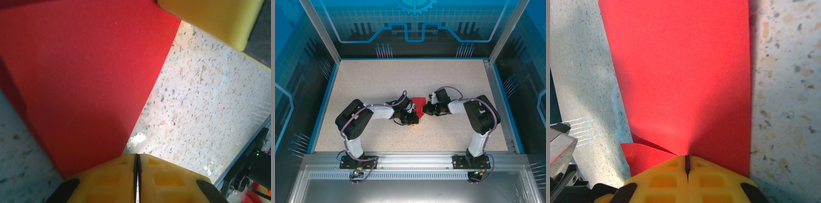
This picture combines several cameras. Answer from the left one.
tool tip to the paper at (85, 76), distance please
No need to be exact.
approx. 6 centimeters

